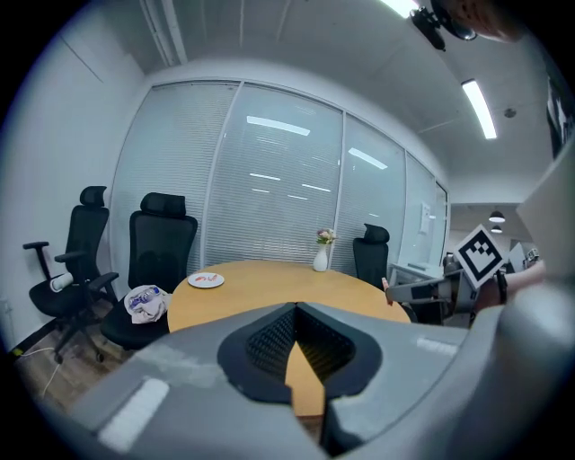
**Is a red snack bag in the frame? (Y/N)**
N

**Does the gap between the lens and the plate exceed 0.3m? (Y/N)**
Y

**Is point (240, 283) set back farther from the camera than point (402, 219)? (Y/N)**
N

